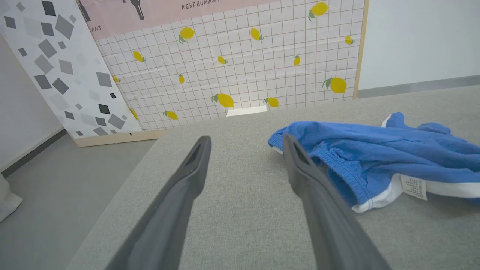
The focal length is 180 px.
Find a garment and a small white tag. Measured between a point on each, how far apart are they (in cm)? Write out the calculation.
Garment: at (369, 154), depth ≈ 21.9 cm
Small white tag: at (414, 186), depth ≈ 21.5 cm
Offset across the image ≈ 7.0 cm
Depth offset = 21.9 − 21.5 = 0.4 cm
Total distance = √(offset across the image² + depth offset²) = √(7.0² + 0.4²) = 7.0 cm
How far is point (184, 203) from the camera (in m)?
0.071
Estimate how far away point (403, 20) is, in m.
0.900
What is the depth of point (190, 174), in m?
0.079
